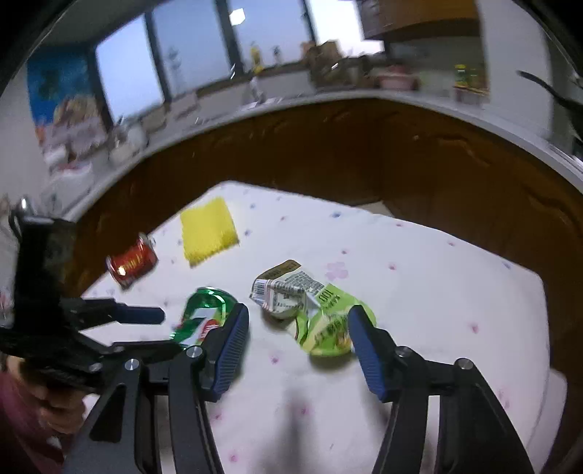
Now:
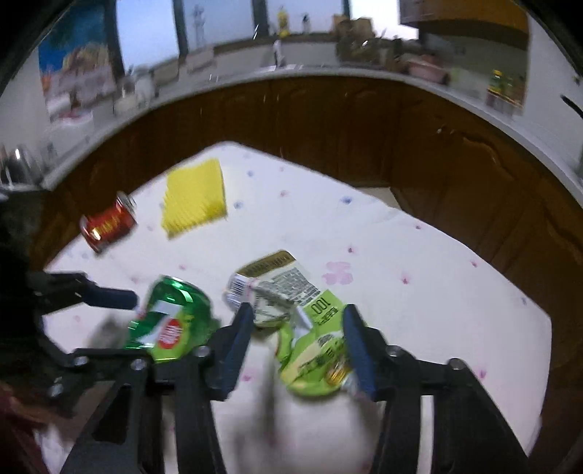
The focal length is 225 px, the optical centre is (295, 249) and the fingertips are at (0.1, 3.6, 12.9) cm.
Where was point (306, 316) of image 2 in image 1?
[315, 299]
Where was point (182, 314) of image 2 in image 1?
[219, 314]
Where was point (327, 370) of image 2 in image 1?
[337, 338]
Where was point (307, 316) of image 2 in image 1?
[315, 300]
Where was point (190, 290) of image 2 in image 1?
[222, 294]
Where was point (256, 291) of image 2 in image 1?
[274, 289]
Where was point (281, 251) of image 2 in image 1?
[289, 260]
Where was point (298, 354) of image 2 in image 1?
[313, 328]
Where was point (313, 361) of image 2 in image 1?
[325, 330]
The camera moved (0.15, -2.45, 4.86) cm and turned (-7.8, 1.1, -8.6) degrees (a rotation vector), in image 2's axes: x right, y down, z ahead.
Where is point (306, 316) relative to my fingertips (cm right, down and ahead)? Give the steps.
In image 1: (315, 299)
Lens distortion: small
Corrected for the turn = (315, 299) rotated by (7.8, -1.1, 8.6) degrees = (305, 270)
Parallax in y = 270 - 316 = -46 px
Pixels from centre = 270 - 249 = 21 px
Depth = (focal length × move down - pixels from centre × move ahead) / parallax = (225 × (-2.45) - 21 × 4.86) / (-46) = (-551.25 - 102.06) / (-46) = -653.31 / (-46) = 14.2 cm
Right of the camera ≈ 0.7 cm
Down from the camera ≈ 4.4 cm
Offset = (right, down, depth) - fingertips = (0.7, 4.4, 14.2) - (0.1, 3.6, 12.9) = (0.6, 0.8, 1.3) cm
Between the fingers? maybe
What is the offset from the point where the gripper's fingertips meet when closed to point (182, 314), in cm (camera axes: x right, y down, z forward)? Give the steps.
In image 1: (219, 314)
Lens distortion: too large to triangulate
Estimated depth ≈ 13.6 cm
Right of the camera ≈ -7.8 cm
Down from the camera ≈ 4.5 cm
Offset = (right, down, depth) - fingertips = (-7.8, 4.5, 13.6) - (0.1, 3.6, 12.9) = (-7.9, 0.9, 0.7) cm
Between the fingers? no
